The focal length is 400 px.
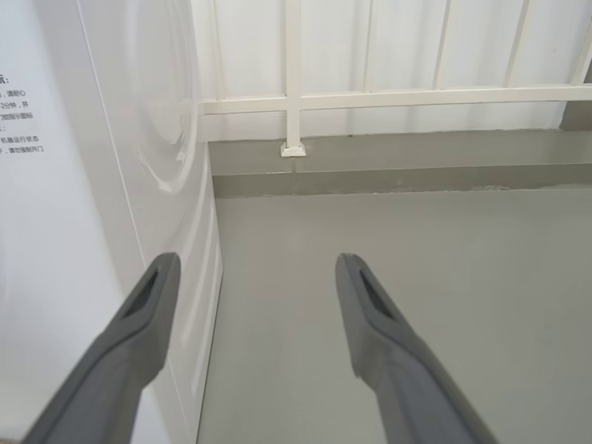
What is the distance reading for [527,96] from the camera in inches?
47.71

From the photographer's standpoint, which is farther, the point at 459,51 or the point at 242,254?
the point at 459,51

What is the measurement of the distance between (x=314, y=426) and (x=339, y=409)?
0.05 meters

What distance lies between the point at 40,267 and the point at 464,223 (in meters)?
0.98

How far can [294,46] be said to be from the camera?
3.580 ft

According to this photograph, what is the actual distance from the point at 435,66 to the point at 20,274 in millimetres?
1171

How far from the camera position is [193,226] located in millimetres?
550

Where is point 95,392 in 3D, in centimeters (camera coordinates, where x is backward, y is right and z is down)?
(-6.1, -3.4, 2.9)

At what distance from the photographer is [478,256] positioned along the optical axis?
92.1 centimetres

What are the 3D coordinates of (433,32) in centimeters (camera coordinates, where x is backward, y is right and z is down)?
(-120.3, 39.2, -54.9)

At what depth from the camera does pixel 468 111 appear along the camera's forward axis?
136.3 centimetres

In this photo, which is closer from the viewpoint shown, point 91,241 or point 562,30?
point 91,241

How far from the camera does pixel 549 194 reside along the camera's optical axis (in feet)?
3.82

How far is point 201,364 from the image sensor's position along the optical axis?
0.57m

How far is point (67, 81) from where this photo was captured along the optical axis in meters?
0.21

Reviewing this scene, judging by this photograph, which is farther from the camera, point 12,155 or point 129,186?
point 129,186

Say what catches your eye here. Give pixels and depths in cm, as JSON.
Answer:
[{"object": "white railing", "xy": [454, 97], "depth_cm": 120.1}]

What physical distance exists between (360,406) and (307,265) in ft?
1.16
